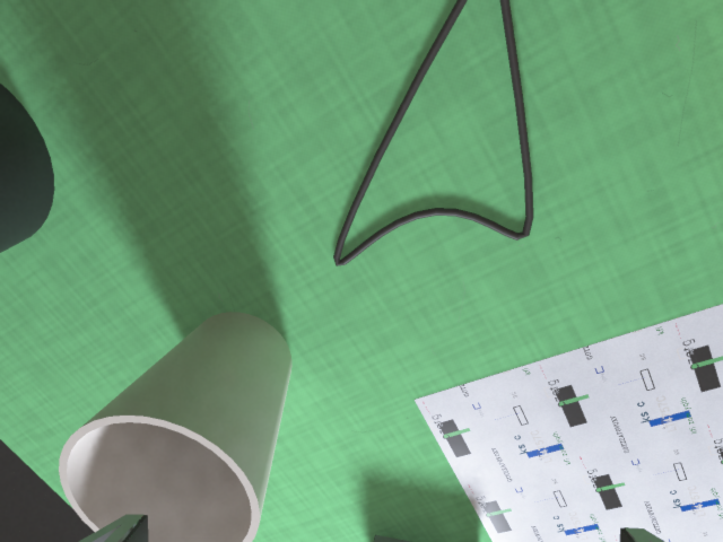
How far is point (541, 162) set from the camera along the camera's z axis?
0.210 m

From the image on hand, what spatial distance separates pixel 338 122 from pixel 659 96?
120 mm

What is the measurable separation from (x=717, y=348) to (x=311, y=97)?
20.7 centimetres

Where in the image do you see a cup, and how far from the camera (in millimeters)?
(171,469), 236 millimeters

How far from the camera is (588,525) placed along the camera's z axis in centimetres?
28.8

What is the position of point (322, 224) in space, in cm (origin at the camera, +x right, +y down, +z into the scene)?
(-1.7, -2.1, 23.4)

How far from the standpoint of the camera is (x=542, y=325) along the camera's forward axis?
9.47 inches

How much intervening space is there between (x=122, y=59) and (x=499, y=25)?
5.87 inches

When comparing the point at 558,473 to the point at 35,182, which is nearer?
the point at 35,182

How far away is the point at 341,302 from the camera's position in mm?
249

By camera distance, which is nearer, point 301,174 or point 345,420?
point 301,174

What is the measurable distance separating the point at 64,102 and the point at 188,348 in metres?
0.118

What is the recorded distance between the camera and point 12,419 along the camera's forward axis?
0.314 metres

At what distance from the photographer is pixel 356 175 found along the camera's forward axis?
222 millimetres

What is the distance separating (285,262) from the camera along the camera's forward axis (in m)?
0.244

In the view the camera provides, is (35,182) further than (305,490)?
No

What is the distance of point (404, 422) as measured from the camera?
275 mm

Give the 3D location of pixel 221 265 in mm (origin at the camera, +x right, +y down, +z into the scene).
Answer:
(-66, -2, 250)
